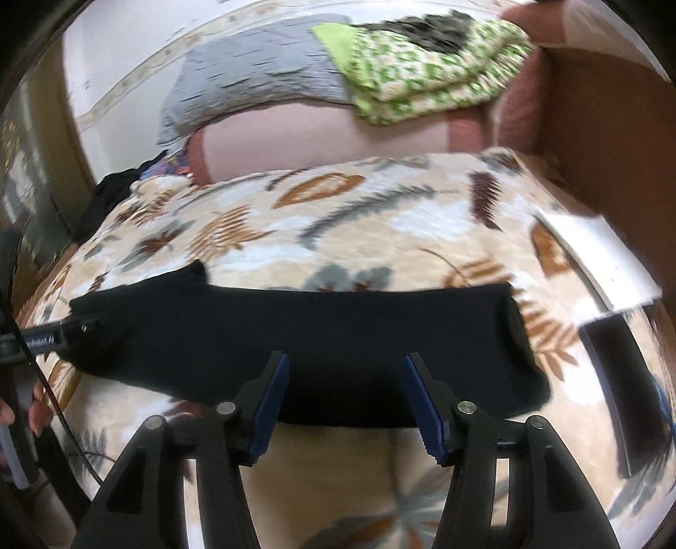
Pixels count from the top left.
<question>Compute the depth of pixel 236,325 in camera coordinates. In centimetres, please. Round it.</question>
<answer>21</answer>
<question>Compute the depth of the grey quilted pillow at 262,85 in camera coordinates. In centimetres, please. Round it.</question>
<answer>45</answer>
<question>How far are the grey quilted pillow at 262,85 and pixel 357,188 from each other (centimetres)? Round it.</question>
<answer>39</answer>
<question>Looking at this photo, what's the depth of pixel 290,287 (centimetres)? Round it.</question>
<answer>26</answer>
